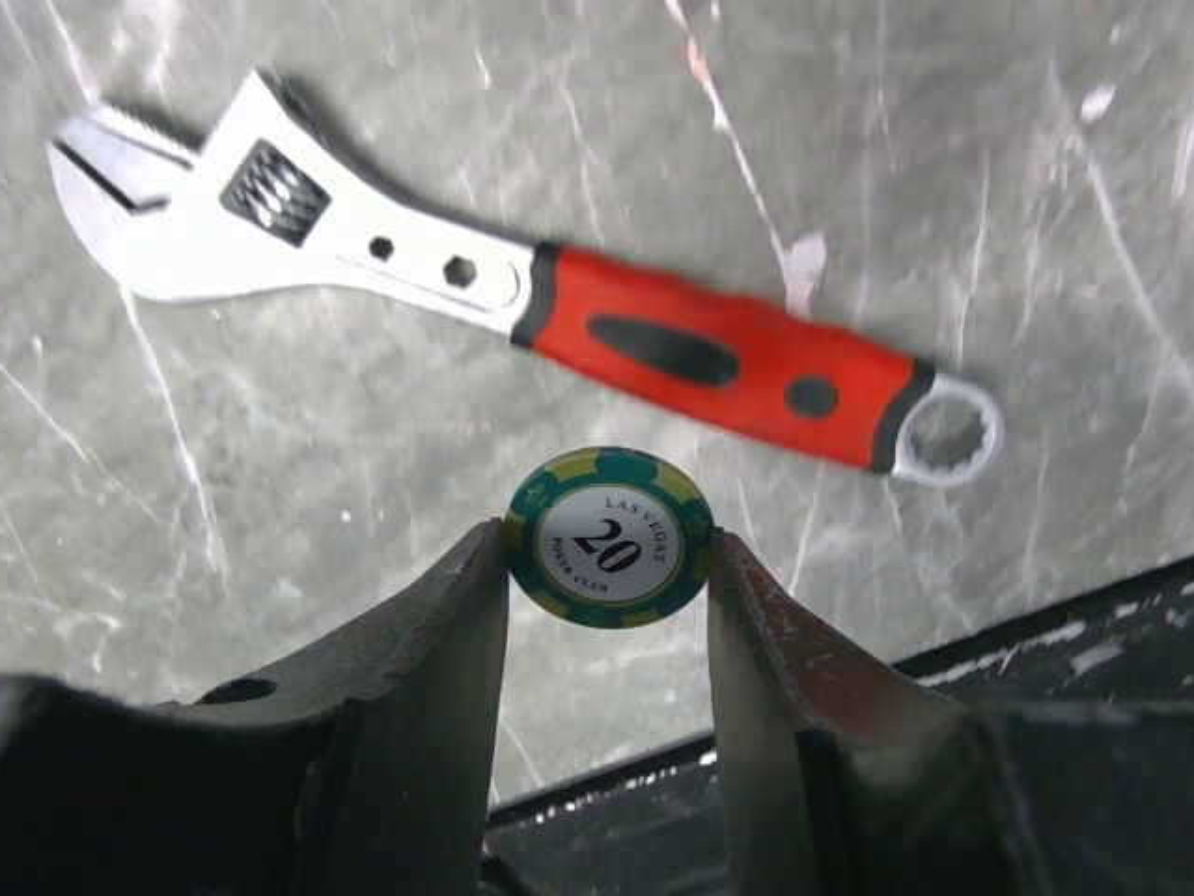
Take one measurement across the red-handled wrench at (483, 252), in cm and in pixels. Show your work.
True size ~ 21.9 cm
Opposite edges: (51, 149), (890, 349)
Size in pixels = sqrt((890 - 51)**2 + (349 - 149)**2) = 863 px
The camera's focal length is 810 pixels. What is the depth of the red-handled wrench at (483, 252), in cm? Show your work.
Depth = focal length * true size / size in pixels = 810 * 21.9 / 863 = 20.6 cm
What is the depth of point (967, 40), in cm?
19.3
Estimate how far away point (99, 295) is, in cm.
22.5
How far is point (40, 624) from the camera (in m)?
0.27
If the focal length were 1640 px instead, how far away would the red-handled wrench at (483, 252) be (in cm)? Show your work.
Depth = focal length * true size / size in pixels = 1640 * 21.9 / 863 = 41.6 cm
